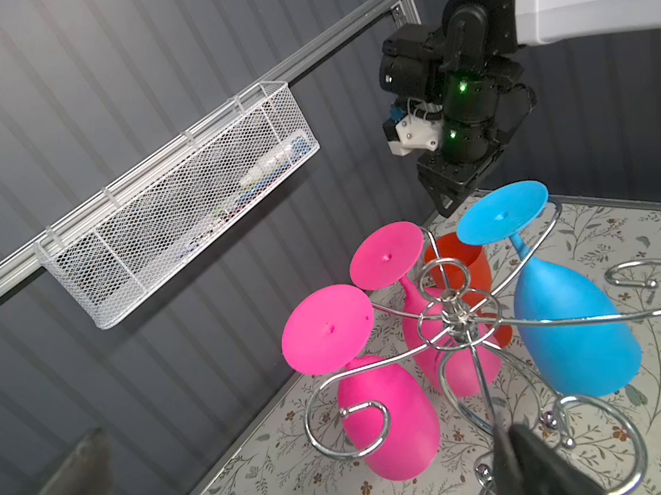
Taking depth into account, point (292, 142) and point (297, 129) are 0.020 meters apart.
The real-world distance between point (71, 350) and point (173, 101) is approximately 0.379 meters.
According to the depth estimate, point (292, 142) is 0.608 meters from the camera.
